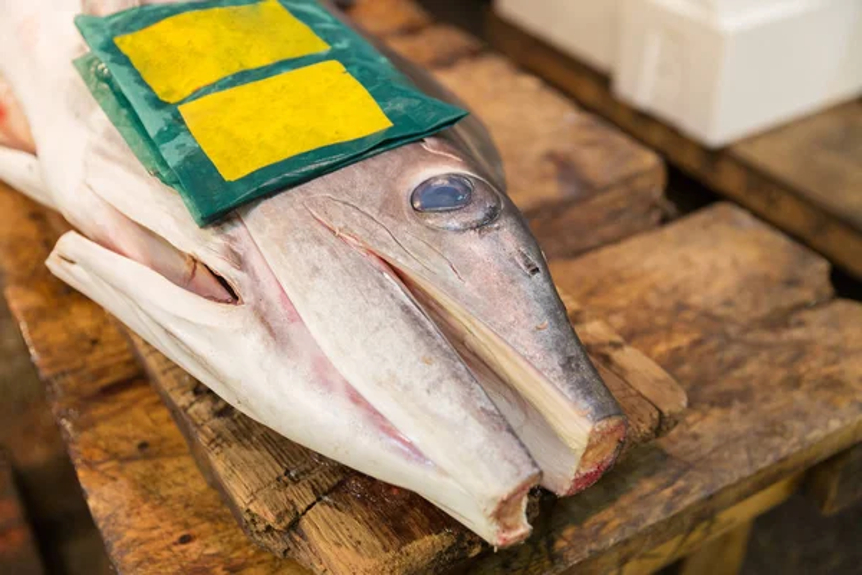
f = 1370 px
Pixel column 388, row 288 has a depth from the camera of 93.6cm.
The straight-line distance between pixel column 388, row 288 and the yellow sticker on fish seen at column 282, row 118 is 18.3cm.
In the real scene, pixel column 128, row 161 and pixel column 303, row 56 are separated by 16.7cm, point to point.
